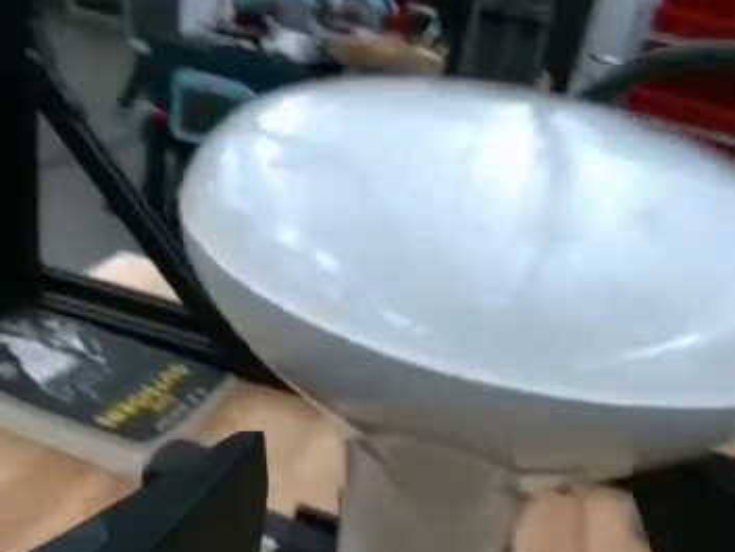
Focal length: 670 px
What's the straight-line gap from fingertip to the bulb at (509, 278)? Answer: 0.037 m
